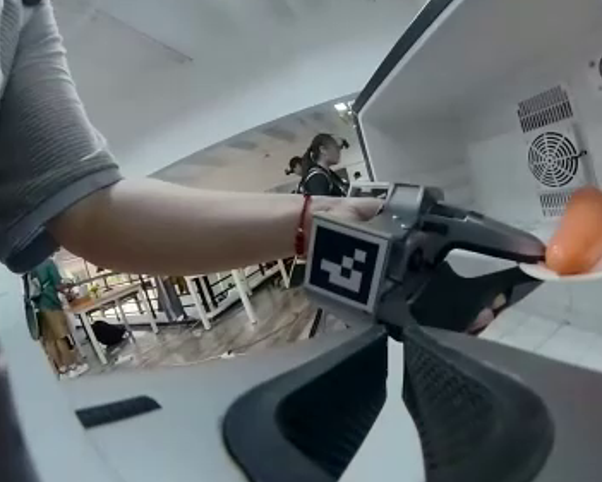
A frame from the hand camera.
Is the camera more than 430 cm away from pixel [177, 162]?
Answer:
Nope.
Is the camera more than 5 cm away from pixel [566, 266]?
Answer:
Yep.
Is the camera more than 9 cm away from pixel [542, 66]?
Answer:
Yep.
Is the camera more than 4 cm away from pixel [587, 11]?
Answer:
Yep.
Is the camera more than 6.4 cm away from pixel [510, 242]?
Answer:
Yep.
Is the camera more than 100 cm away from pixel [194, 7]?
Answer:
Yep.
